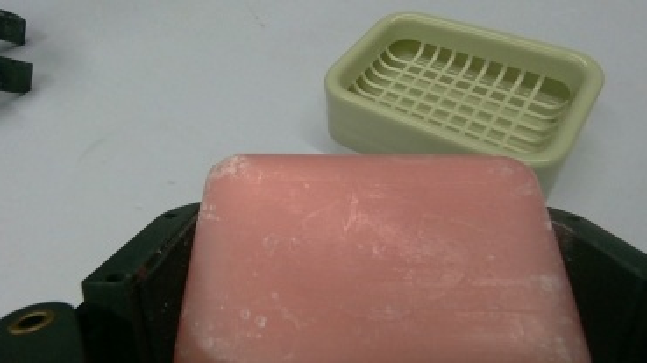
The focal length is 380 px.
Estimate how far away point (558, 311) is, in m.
0.068
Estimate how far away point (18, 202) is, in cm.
22.1
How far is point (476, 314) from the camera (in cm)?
6.7
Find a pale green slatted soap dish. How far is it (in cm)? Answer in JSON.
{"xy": [444, 86], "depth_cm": 21.2}
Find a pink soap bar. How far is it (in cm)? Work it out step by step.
Location: (379, 293)
Endpoints: (188, 281), (567, 281)
Size in the image = 567 - 188 = 379 px
Actual size ≈ 7.2 cm
Distance = focal length × actual size / size in the image = 380 × 7.2 / 379 = 7.2 cm
